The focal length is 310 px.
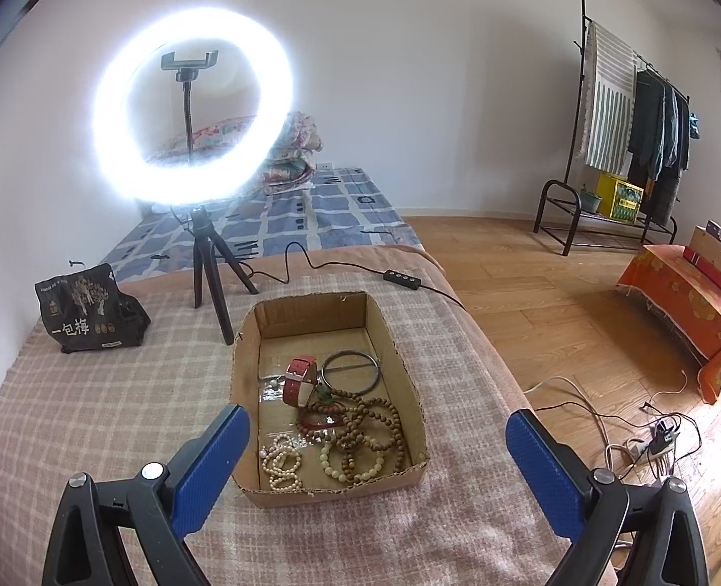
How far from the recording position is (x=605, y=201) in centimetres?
145.0

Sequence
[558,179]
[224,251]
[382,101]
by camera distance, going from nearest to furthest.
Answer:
[224,251], [382,101], [558,179]

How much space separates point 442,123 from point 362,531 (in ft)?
6.004

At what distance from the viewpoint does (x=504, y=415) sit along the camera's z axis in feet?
1.029

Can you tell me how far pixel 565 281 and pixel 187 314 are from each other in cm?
147.5

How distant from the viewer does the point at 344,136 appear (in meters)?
1.523

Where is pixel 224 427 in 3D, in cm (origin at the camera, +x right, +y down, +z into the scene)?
(-4.6, 4.4, 9.0)

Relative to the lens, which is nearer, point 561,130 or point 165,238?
point 165,238

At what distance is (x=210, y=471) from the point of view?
74mm

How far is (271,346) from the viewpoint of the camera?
0.413m

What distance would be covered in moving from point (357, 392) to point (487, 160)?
180.8 cm

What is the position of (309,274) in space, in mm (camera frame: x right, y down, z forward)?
(-97, -36, 587)

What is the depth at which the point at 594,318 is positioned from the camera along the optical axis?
39.13 inches

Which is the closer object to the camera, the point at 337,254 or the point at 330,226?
the point at 337,254

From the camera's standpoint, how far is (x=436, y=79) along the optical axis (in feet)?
4.528

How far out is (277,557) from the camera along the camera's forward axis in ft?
0.625

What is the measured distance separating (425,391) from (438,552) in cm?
19.3

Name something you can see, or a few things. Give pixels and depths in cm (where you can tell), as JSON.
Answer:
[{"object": "dark bangle", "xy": [349, 369]}, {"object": "shallow cardboard box", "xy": [332, 490]}, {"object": "red-strap watch", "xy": [300, 377], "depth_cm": 30.3}]
